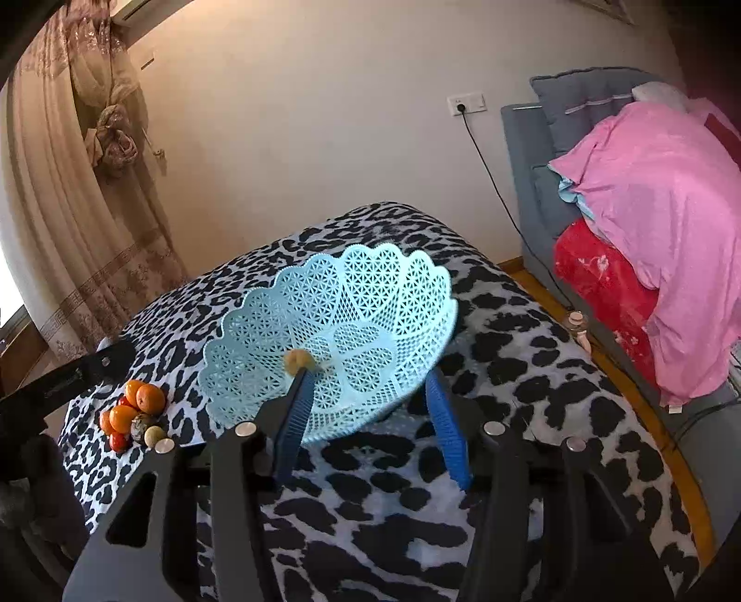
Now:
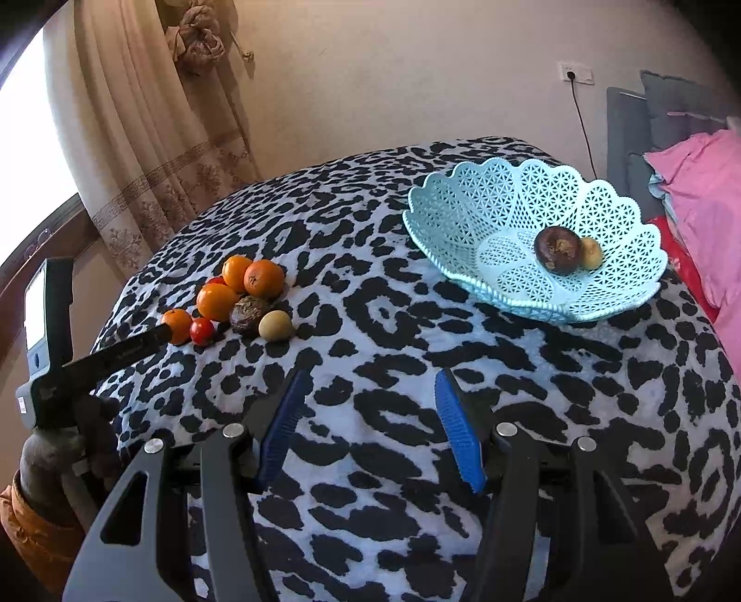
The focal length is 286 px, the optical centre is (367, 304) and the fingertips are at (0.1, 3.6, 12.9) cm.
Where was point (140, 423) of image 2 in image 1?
[89, 510]
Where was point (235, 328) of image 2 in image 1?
[135, 439]
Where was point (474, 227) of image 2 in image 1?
[296, 332]
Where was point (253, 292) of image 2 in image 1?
[143, 411]
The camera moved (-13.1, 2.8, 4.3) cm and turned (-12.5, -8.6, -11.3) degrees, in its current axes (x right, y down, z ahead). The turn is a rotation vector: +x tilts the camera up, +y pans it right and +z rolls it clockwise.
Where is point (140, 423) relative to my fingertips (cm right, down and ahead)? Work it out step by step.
Same point in image 1: (89, 510)
Lens distortion: too large to triangulate
Depth ≈ 18.5 cm
Right of the camera ≈ -21.1 cm
Down from the camera ≈ 11.1 cm
Offset = (right, down, depth) - fingertips = (-21.1, 11.1, 18.5) - (0.1, 3.6, 12.9) = (-21.2, 7.5, 5.6) cm
Between the fingers? no
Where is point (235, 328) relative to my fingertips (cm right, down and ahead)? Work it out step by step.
Same point in image 1: (135, 439)
Lens distortion: too large to triangulate
Depth ≈ 23.1 cm
Right of the camera ≈ -11.5 cm
Down from the camera ≈ 2.1 cm
Offset = (right, down, depth) - fingertips = (-11.5, 2.1, 23.1) - (0.1, 3.6, 12.9) = (-11.6, -1.5, 10.2) cm
Between the fingers? no
